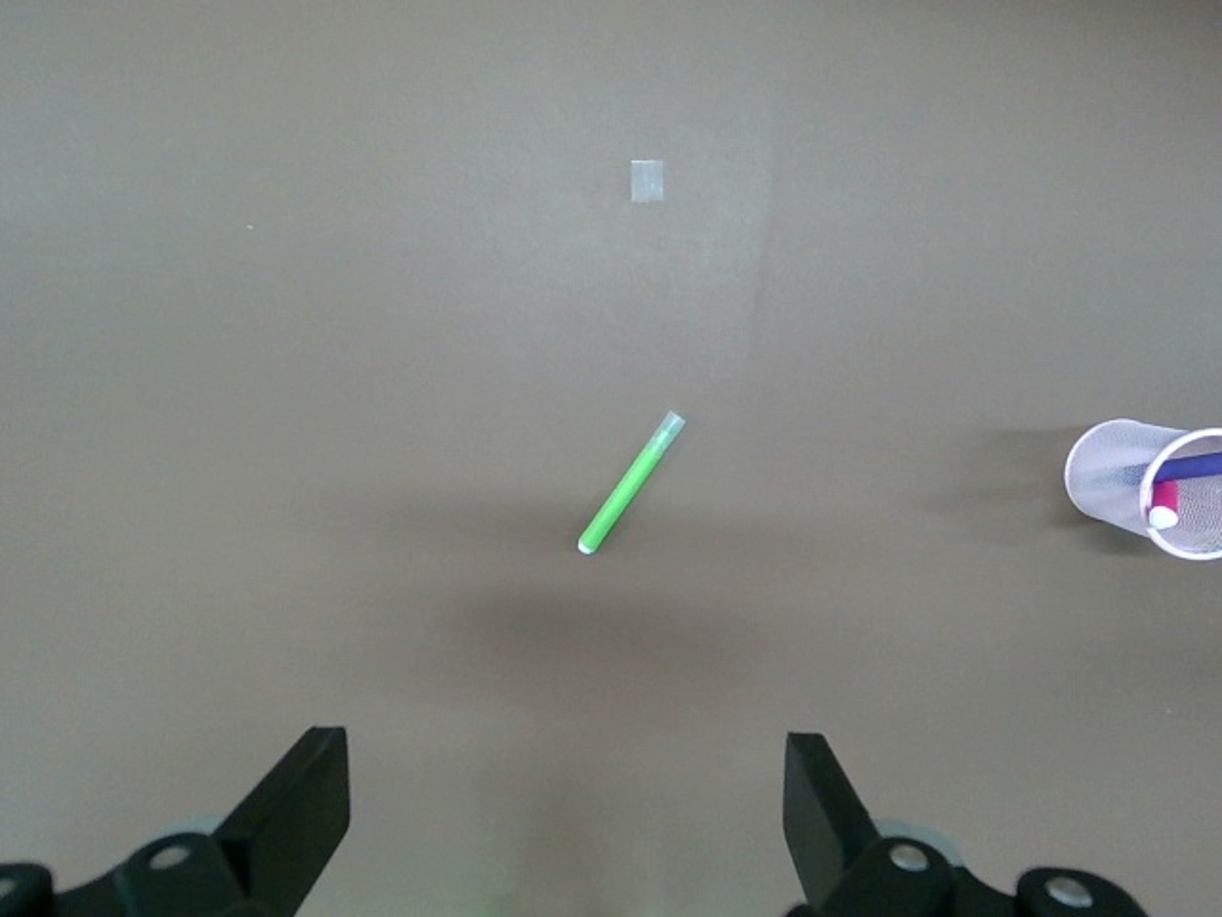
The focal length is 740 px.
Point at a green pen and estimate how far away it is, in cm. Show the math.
Position in the image: (631, 488)
Endpoints: (583, 551), (679, 415)
Apparent span = sqrt((679 - 583)^2 + (551 - 415)^2) = 166 px
Real span: about 13.2 cm
Distance from the camera = focal length * real span / apparent span = 740 * 13.2 / 166 = 58.8 cm
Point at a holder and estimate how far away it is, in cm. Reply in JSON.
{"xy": [1108, 469], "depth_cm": 54.2}
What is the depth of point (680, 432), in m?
0.587
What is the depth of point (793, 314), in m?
0.570
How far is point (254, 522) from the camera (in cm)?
60.4
